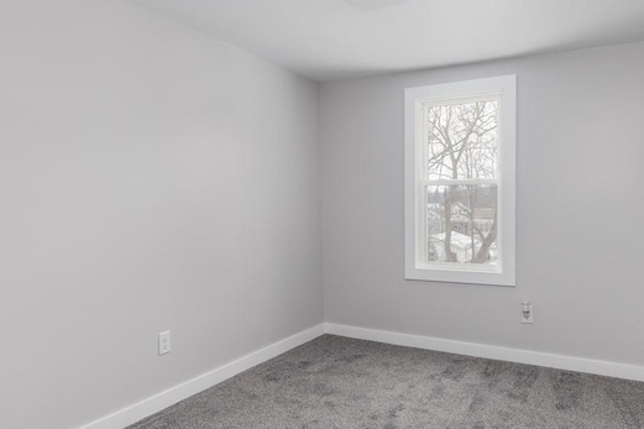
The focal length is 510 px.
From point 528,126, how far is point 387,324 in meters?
1.95

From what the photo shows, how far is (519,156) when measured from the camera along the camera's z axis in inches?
144

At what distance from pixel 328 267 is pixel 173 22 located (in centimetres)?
242

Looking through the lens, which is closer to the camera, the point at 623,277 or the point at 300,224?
the point at 623,277

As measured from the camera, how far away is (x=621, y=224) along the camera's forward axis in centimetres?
330

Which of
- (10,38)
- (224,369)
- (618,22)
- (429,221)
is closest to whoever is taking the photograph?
(10,38)

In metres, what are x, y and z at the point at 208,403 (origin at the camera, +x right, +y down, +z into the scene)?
(-0.67, 1.12, 3.07)

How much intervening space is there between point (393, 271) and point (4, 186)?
2852 millimetres

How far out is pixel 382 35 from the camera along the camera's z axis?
10.5 feet

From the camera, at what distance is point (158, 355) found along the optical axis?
301 cm

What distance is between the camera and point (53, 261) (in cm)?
244

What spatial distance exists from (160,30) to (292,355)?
247 centimetres

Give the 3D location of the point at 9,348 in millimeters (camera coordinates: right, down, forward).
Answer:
(-1346, 575, 2283)

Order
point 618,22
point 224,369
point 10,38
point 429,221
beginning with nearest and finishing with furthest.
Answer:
1. point 10,38
2. point 618,22
3. point 224,369
4. point 429,221

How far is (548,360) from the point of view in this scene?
357 cm

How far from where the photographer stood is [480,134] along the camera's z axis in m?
3.92

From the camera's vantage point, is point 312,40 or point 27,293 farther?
point 312,40

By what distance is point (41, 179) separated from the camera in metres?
2.38

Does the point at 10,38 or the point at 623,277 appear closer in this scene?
the point at 10,38

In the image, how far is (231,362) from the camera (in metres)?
3.53

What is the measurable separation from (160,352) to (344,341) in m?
1.73

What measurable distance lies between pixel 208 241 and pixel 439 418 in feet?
5.77

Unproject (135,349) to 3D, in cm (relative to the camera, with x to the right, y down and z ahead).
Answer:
(-102, 74, 287)
